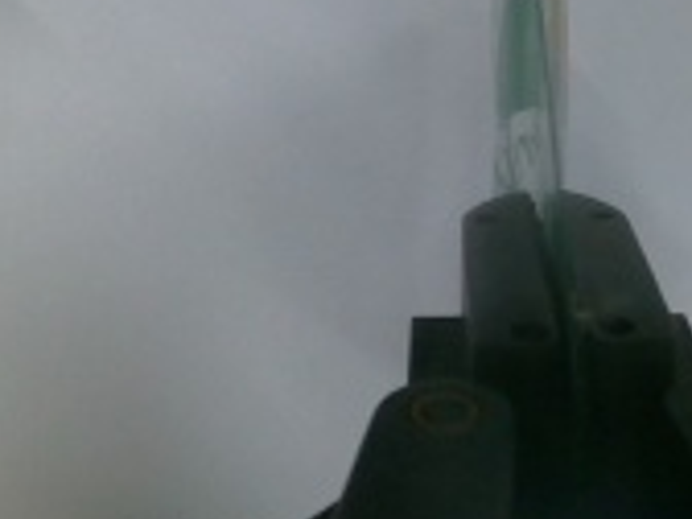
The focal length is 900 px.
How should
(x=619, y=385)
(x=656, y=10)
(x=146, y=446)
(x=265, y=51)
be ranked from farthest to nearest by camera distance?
1. (x=146, y=446)
2. (x=265, y=51)
3. (x=656, y=10)
4. (x=619, y=385)

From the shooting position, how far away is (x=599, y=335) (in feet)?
0.265

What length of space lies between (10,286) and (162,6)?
0.405 ft

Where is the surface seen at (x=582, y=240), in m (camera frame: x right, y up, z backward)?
(0.029, 0.002, -0.105)

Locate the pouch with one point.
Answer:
(525,10)

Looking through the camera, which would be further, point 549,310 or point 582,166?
point 582,166

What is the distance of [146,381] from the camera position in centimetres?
35.6

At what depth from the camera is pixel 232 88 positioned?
33.1 cm

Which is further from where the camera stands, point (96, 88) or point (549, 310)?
point (96, 88)

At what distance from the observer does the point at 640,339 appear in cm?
8.0

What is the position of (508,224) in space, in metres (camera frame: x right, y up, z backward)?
(0.021, 0.004, -0.112)

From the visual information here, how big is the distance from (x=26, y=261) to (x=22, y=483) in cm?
8.9

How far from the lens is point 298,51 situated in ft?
1.060

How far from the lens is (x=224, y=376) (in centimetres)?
34.8

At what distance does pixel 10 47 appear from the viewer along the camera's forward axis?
1.145 ft

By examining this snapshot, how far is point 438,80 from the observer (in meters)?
0.313

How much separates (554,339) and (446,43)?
243 mm
